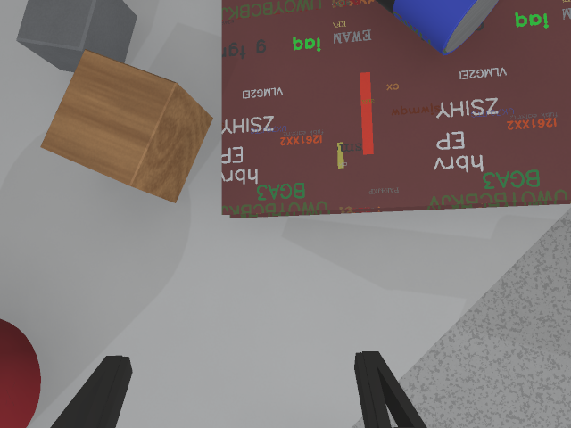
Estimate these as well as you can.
the block at (128,126) depth from viewpoint - 17.9 cm
lens-to-spot at (298,48) distance - 20.2 cm
the spot at (153,424) z-depth - 20.5 cm
the cube at (77,29) camera distance - 20.0 cm
